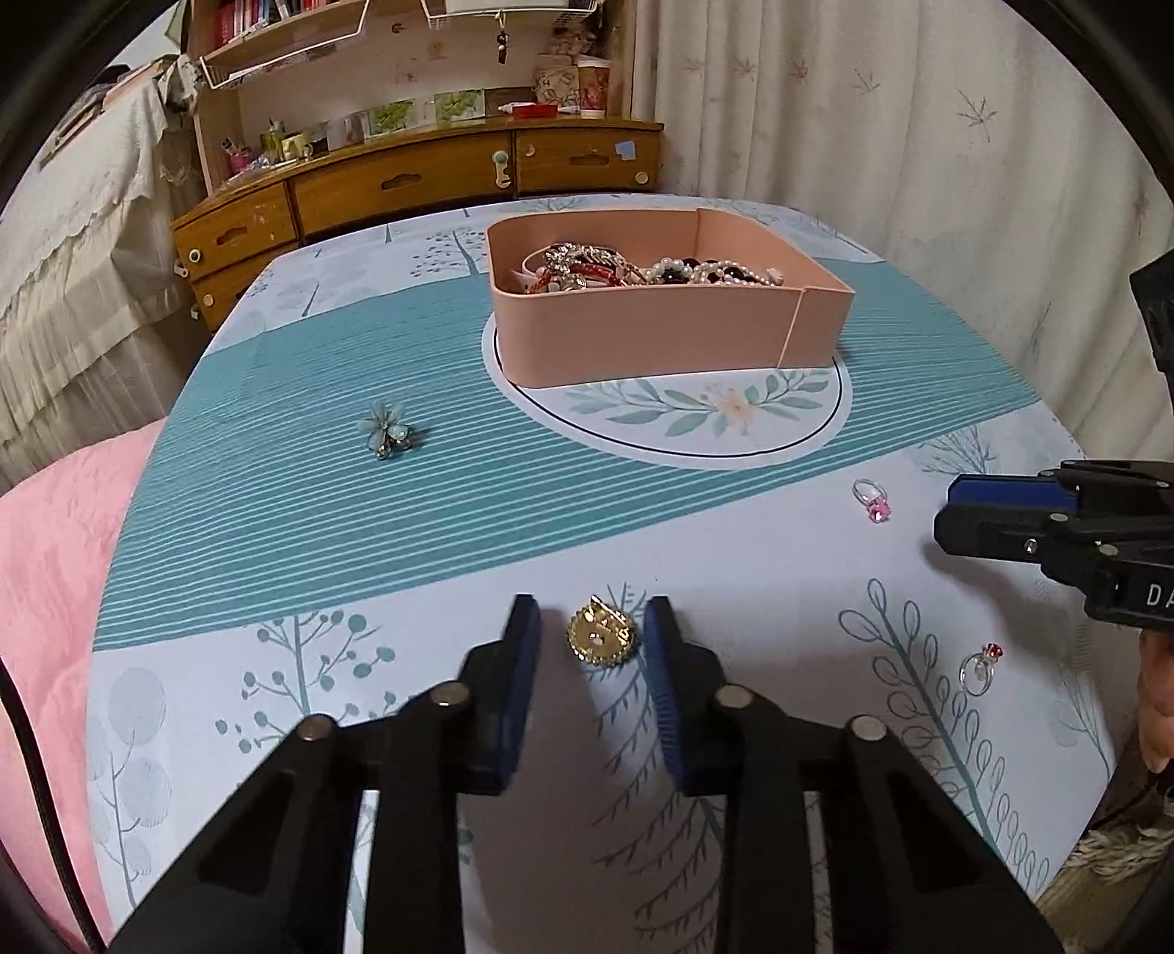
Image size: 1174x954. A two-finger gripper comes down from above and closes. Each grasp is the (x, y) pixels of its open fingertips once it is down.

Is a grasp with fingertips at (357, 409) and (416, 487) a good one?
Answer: Yes

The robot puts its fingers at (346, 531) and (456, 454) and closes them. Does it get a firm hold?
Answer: No

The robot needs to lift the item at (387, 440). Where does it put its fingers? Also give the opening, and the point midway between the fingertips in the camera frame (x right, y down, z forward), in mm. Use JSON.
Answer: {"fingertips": [[351, 460], [421, 417]], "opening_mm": 35, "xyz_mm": [-81, -24, 172]}

